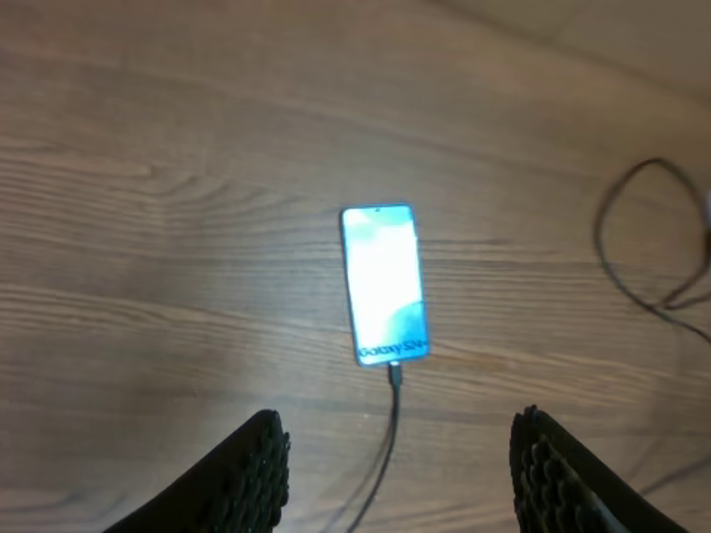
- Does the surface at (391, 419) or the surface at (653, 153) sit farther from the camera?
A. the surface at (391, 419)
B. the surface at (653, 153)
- B. the surface at (653, 153)
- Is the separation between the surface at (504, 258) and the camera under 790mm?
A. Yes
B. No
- A. Yes
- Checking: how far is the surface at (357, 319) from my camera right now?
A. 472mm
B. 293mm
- A. 472mm
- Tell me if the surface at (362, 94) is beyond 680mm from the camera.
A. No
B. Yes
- A. No
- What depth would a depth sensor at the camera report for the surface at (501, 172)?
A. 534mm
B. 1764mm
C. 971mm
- A. 534mm
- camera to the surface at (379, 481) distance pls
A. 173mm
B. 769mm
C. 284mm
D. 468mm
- D. 468mm
